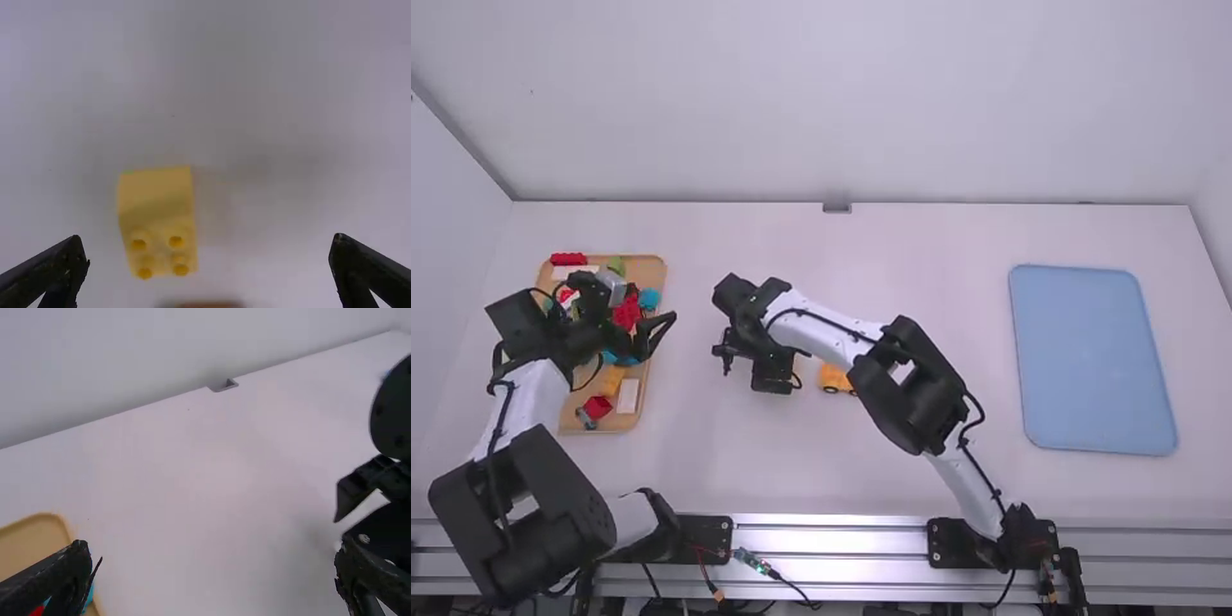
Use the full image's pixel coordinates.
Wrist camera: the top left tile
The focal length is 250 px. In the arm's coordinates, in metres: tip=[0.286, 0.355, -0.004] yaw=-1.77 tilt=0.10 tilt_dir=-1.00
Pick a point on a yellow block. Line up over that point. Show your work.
Yellow block: at (155, 219)
Spot straight below the gripper: (203, 204)
Error right in the image ≈ -0.019 m
Error up in the image ≈ 0.008 m, ignoring height (the point only appears below the landing spot because of the viewpoint)
Image right, in the arm's axes = (cos(yaw), sin(yaw)) = (cos(-1.77), sin(-1.77)) = (-0.198, -0.980)
Image up, in the arm's axes = (-sin(yaw), cos(yaw)) = (0.980, -0.198)
Move = error right * image right + error up * image up = -0.019 * (-0.198, -0.980) + 0.008 * (0.980, -0.198) = (0.012, 0.017) m
Goal = tip + move = (0.286, 0.355) + (0.012, 0.017) = (0.298, 0.372) m
Length of the move = sqrt(0.012^2 + 0.017^2) = 0.021 m
Lined up before the move (within 0.02 m)? 0.021 >= 0.02, so no
